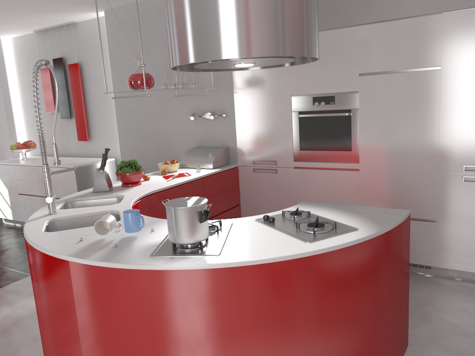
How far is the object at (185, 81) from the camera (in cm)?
380.1
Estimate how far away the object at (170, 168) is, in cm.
388.9
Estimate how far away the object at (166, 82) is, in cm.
367.3
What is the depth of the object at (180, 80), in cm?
370.7
